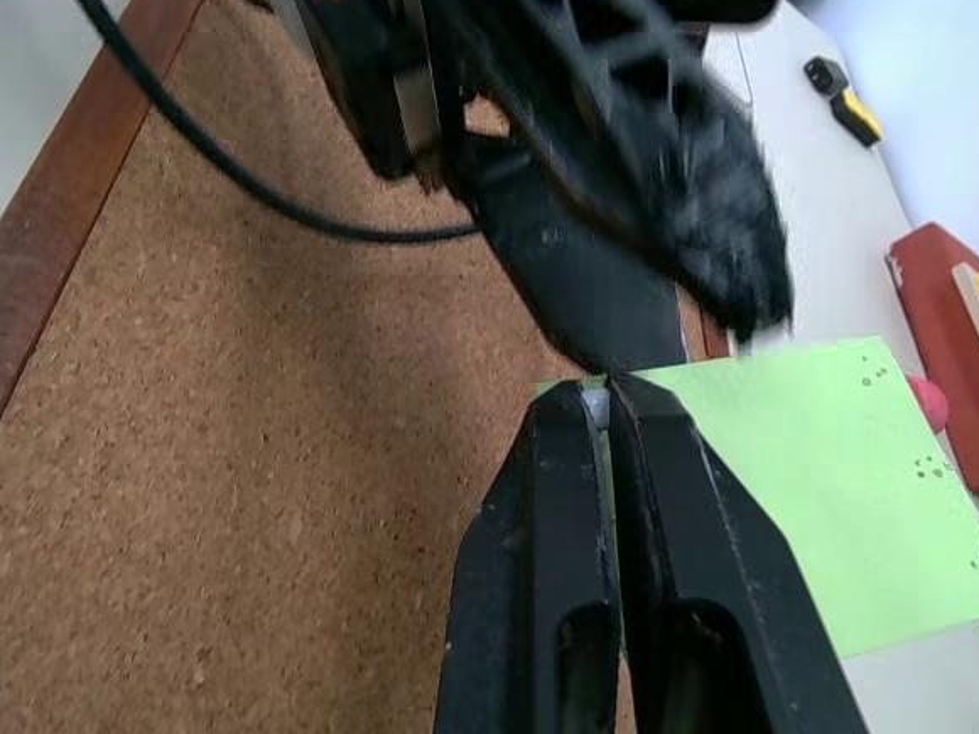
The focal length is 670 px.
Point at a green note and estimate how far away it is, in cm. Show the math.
Location: (822, 431)
Opposite edges: (761, 356), (949, 624)
Span in the image = √((949 - 761)² + (624 - 356)²) = 327 px
True span ≈ 5.1 cm
Distance = focal length · true span / span in the image = 670 · 5.1 / 327 = 10.4 cm
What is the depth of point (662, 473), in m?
0.070
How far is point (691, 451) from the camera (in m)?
0.073
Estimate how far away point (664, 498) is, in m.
0.067
